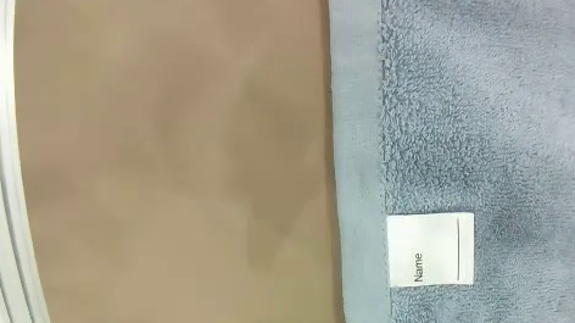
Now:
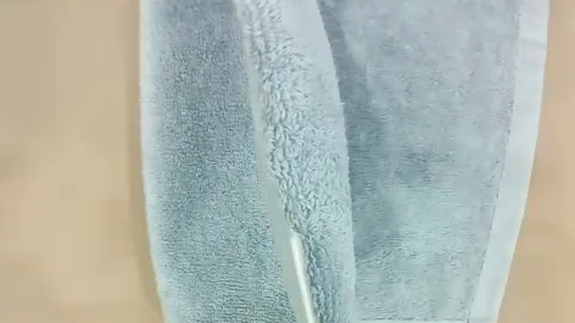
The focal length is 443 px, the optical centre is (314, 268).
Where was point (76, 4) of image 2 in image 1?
out of view
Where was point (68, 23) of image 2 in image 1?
[563, 17]
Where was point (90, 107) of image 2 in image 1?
out of view
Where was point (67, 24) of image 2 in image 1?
[562, 18]
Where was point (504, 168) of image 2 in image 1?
out of view
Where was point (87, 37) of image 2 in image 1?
out of view
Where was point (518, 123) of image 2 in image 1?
out of view
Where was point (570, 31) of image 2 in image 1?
out of view
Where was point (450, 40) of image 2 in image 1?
out of view
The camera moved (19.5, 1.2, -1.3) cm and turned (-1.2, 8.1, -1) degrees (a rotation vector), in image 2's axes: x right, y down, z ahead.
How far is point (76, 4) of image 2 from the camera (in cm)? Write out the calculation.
Match in image 1: out of view, so can't triangulate
Depth ≈ 15.7 cm
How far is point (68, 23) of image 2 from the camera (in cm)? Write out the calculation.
Match in image 1: (563, 17)
Lens distortion: too large to triangulate
Depth ≈ 16.0 cm
